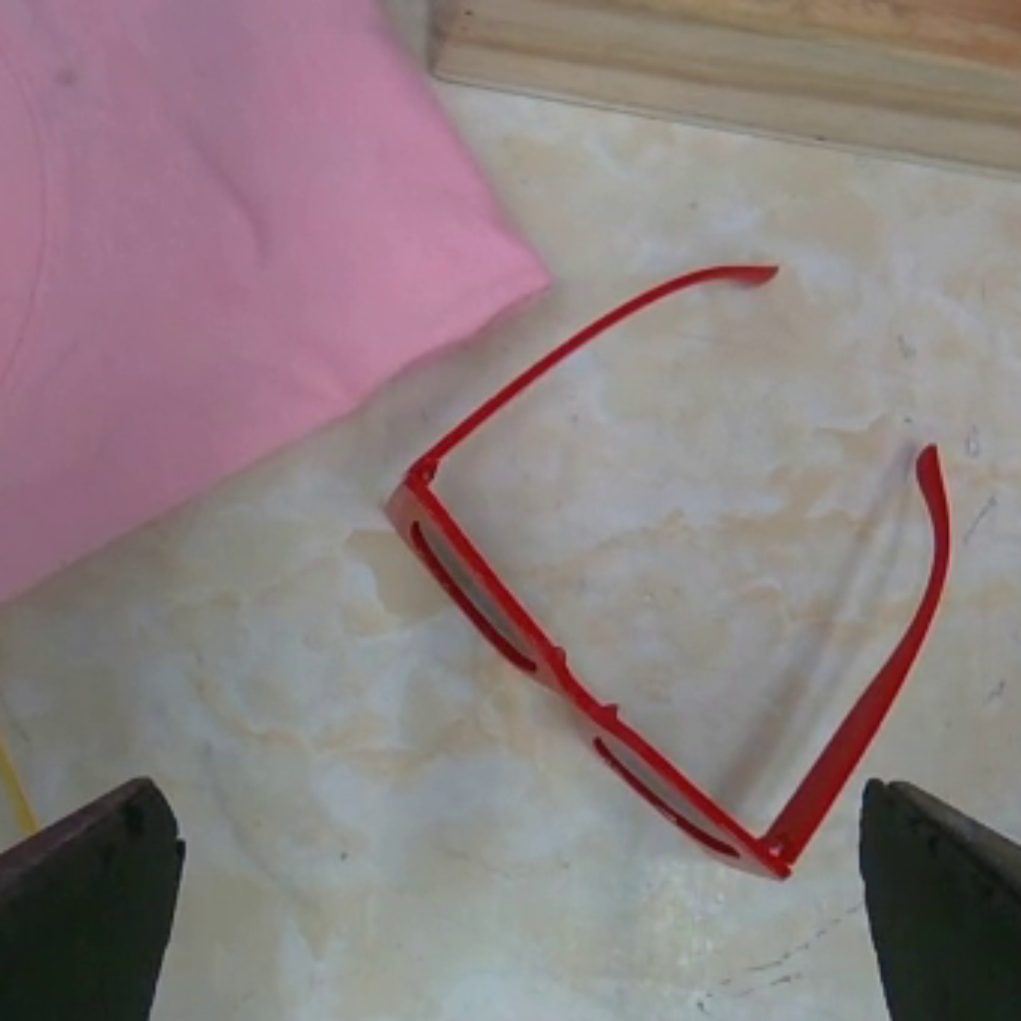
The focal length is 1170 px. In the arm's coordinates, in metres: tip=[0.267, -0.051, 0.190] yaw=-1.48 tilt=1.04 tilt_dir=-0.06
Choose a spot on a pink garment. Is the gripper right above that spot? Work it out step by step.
Pink garment: at (160, 211)
Spot straight below the gripper: (367, 826)
Gap right in the picture ≈ -0.059 m
Gap up in the picture ≈ 0.154 m
Picture right, in the arm's axes = (cos(yaw), sin(yaw)) = (cos(-1.48), sin(-1.48)) = (0.091, -0.996)
Picture up, in the arm's axes = (-sin(yaw), cos(yaw)) = (0.996, 0.091)
Move = gap right * picture right + gap up * picture up = -0.059 * (0.091, -0.996) + 0.154 * (0.996, 0.091) = (0.148, 0.073) m
Goal = tip + move = (0.267, -0.051) + (0.148, 0.073) = (0.415, 0.022) m
Length of the move = sqrt(0.148^2 + 0.073^2) = 0.165 m
Lined up (within 0.02 m)? 0.165 >= 0.02, so no
